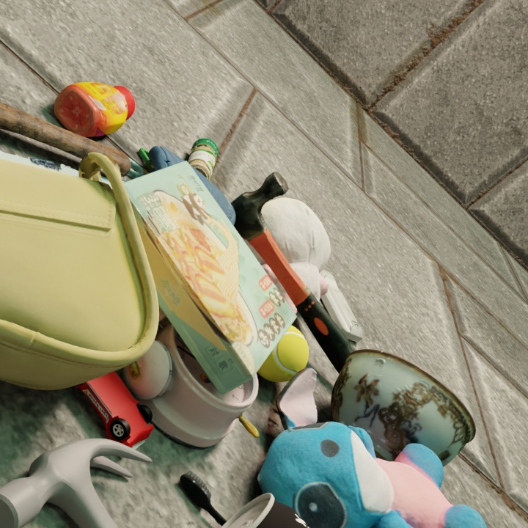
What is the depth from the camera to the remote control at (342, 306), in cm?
101.9
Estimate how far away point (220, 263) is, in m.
0.591
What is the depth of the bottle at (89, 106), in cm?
85.9
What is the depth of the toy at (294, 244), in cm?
91.4
